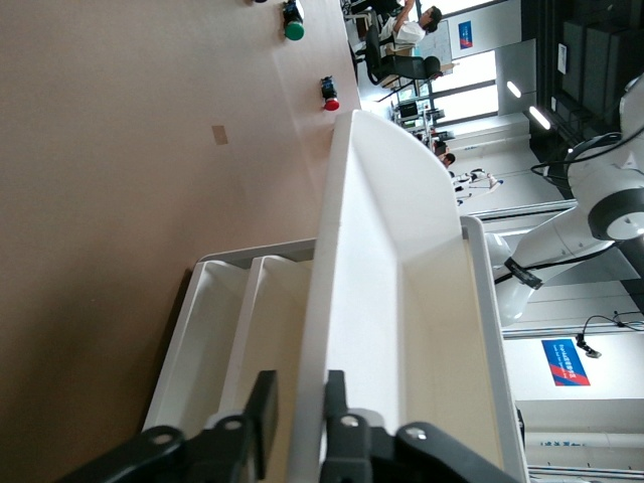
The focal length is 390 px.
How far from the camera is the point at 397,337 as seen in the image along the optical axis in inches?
11.93

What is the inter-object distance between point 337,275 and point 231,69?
0.47 metres

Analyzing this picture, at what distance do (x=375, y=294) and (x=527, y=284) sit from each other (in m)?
0.66

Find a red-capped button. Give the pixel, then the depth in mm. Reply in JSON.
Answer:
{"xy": [332, 103], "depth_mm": 934}

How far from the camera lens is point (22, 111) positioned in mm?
261

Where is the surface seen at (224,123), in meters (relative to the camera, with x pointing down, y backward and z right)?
(-0.160, -0.507, -0.131)

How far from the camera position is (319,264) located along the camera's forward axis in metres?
0.18

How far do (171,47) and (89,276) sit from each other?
27.2 centimetres

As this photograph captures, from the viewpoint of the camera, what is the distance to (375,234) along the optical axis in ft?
0.98

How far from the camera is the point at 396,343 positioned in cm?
29.8

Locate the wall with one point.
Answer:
(338,301)

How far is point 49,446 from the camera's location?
0.816 feet

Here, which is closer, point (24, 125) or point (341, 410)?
point (341, 410)

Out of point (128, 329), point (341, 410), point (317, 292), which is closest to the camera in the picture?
point (341, 410)

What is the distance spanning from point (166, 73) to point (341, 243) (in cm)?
33.3

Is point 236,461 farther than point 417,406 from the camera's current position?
No

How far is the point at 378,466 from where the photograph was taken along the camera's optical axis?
0.350 feet

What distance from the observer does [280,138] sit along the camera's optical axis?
672mm

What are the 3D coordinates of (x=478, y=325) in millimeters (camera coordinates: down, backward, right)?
(59, -286, 113)
